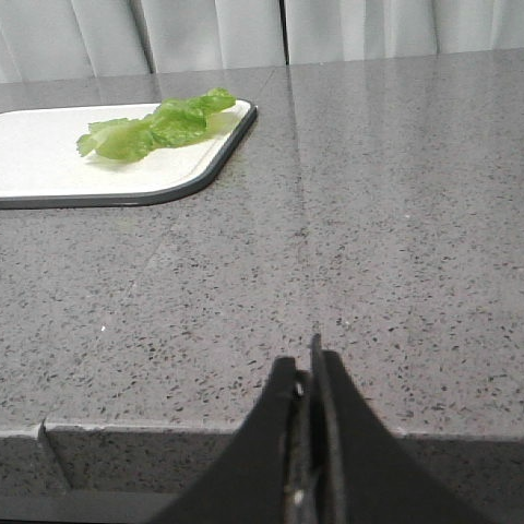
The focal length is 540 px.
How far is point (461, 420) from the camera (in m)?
0.19
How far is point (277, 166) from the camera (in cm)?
41.6
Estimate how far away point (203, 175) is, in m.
0.39
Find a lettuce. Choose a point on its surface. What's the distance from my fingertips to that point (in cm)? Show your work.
Where the fingertips would meet: at (311, 396), depth ≈ 11.7 cm
Lettuce: at (178, 122), depth ≈ 46.2 cm
Forward = object depth − fingertip depth = 46.2 − 11.7 = 34.5 cm
Right of the fingertips ≈ -10.5 cm
Down from the fingertips ≈ -14.0 cm
Distance = √(forward² + right² + down²) = √(34.5² + (-10.5)² + (-14.0)²) = 38.7 cm
